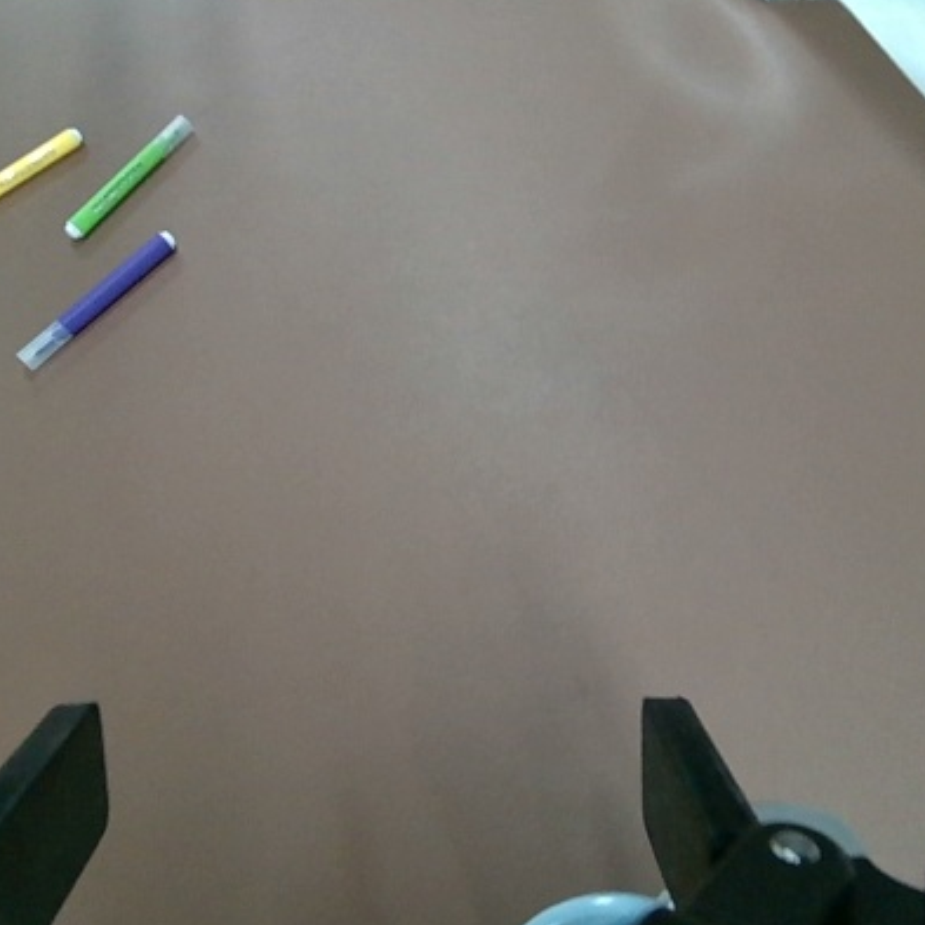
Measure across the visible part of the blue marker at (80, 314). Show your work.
Real size ≈ 13.1 cm
Edge pixels: (24, 363), (172, 236)
Size in the image = √((172 - 24)² + (363 - 236)²) = 195 px
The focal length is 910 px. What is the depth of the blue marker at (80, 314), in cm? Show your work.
Depth = focal length × real size / size in the image = 910 × 13.1 / 195 = 61.1 cm
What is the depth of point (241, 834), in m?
0.40
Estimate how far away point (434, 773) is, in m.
0.39
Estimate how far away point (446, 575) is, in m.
0.45
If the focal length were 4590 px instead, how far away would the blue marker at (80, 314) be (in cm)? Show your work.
Depth = focal length × real size / size in the image = 4590 × 13.1 / 195 = 308.4 cm
